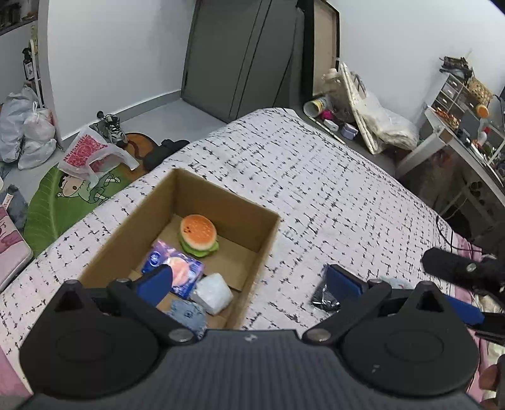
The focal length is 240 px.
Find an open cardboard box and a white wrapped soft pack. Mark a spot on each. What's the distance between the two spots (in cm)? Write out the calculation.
Open cardboard box: pixel (268, 240), depth ≈ 27.8 cm
White wrapped soft pack: pixel (213, 293), depth ≈ 26.6 cm
Difference in the image plane ≈ 9.2 cm
Depth difference = 27.8 − 26.6 = 1.2 cm
Distance = √(difference in the image plane² + depth difference²) = √(9.2² + 1.2²) = 9.3 cm
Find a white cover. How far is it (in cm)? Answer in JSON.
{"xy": [316, 177], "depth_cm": 50.4}
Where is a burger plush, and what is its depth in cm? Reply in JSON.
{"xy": [198, 235], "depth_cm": 30.8}
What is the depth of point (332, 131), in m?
0.769
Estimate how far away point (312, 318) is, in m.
0.300
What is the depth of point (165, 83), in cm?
132.3
